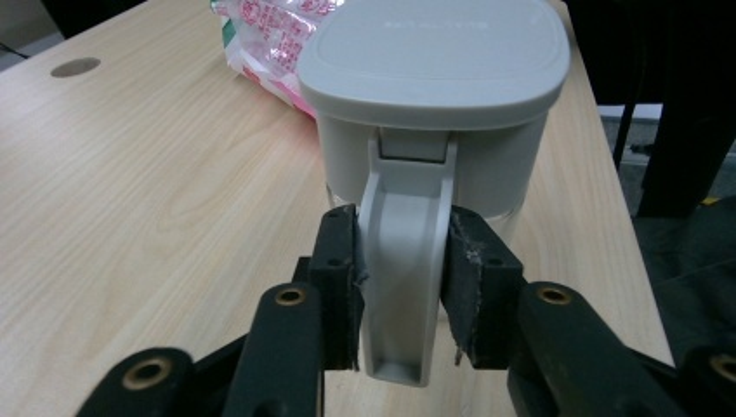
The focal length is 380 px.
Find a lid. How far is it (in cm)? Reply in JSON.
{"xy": [417, 65], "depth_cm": 8.5}
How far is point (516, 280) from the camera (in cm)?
7.3
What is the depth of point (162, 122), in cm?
31.0
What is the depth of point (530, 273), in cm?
18.4
